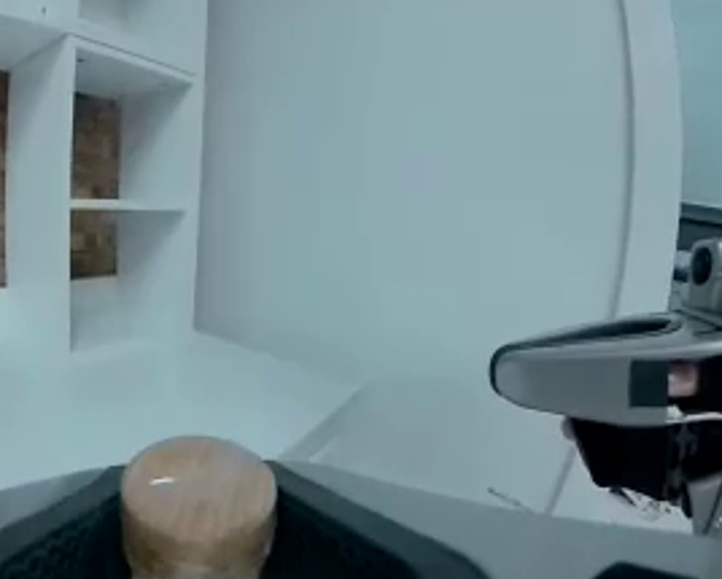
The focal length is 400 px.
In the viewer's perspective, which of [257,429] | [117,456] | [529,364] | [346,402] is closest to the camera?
[529,364]

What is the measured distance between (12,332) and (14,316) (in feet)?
0.103

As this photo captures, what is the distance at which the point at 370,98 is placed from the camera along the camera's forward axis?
2.761 ft

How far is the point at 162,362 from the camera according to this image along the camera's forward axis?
580mm

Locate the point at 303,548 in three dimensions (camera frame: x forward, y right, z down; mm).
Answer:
(80, -8, 55)

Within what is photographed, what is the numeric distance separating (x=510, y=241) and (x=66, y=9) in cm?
84.4

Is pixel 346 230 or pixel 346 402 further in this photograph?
pixel 346 230

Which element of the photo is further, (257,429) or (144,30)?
(144,30)

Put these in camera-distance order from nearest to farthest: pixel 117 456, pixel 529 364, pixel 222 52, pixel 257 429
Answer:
pixel 529 364
pixel 117 456
pixel 257 429
pixel 222 52

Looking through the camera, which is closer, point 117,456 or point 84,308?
point 117,456

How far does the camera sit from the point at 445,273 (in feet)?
2.827

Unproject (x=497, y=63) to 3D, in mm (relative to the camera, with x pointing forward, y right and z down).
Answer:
(768, 284, -416)

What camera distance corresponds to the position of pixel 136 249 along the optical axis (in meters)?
0.756

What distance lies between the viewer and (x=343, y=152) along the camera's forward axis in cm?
87.7

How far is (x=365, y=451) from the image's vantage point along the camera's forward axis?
971mm

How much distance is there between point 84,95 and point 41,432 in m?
0.765

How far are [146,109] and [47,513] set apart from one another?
0.856m

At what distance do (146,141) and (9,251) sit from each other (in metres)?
0.361

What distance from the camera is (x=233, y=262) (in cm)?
100.2

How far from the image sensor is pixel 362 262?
35.83 inches

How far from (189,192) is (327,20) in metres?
0.515

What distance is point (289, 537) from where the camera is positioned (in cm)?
8.3

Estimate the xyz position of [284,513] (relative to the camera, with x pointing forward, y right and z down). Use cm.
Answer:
(8.4, -1.4, 4.9)
